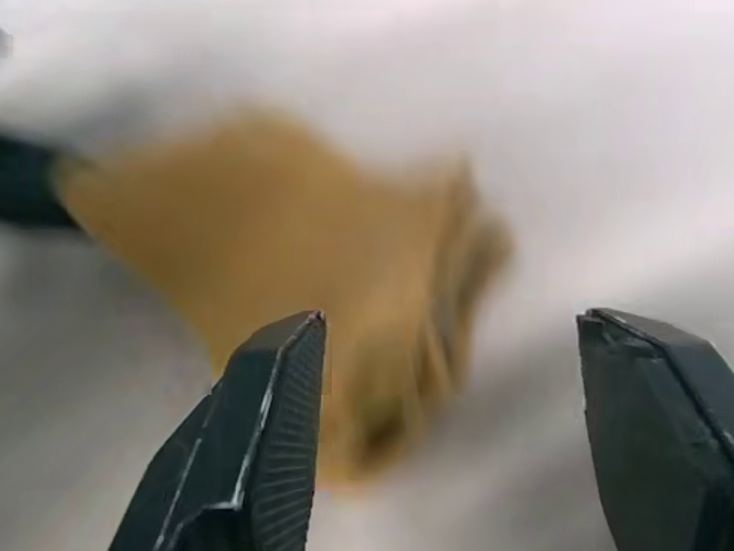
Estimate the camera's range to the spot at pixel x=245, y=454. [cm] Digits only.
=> 6.3
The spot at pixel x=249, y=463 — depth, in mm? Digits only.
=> 63
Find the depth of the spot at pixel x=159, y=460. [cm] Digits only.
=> 6.5
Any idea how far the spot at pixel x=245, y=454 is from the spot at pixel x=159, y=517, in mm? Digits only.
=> 10
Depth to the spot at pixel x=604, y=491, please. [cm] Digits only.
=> 8.4
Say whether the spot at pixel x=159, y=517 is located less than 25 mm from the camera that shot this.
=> no
